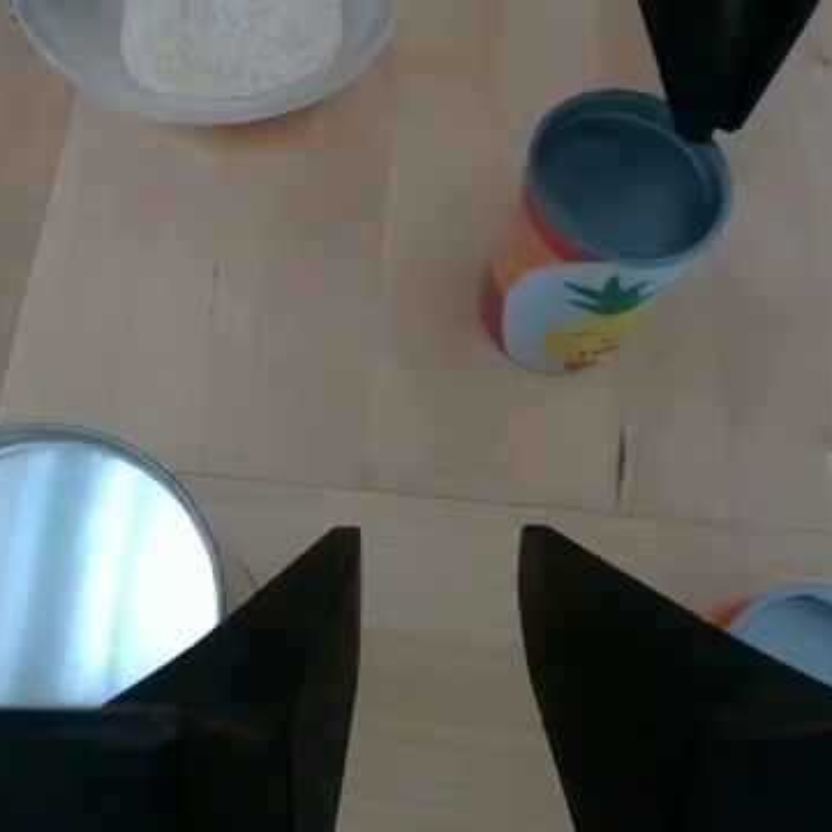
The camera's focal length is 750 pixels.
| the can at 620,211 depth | 22.7 centimetres. |
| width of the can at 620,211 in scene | 5.5 centimetres. |
